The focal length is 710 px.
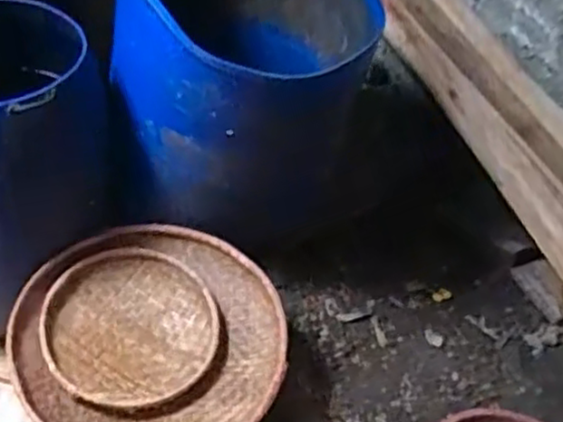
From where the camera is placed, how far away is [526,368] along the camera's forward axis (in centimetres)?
170.1

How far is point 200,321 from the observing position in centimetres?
149.1

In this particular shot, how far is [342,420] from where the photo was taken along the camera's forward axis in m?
1.563

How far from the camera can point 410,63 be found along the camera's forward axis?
2.021 meters

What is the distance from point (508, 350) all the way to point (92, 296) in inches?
38.11

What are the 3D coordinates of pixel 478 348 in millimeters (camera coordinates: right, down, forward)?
(445, 318, 1737)

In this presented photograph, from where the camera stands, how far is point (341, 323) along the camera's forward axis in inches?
68.04

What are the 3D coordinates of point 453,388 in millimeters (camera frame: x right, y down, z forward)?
(369, 392, 1644)

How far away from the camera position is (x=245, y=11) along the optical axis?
182.8 cm

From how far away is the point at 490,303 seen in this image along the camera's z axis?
1.841 meters

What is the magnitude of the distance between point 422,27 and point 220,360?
1080 mm

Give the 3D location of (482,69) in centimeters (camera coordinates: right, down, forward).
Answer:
(49.6, -36.0, 187.3)

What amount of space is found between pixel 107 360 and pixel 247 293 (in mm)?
331

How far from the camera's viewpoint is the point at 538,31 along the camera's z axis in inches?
68.99

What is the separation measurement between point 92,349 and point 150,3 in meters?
0.722

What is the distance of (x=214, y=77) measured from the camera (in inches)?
52.79
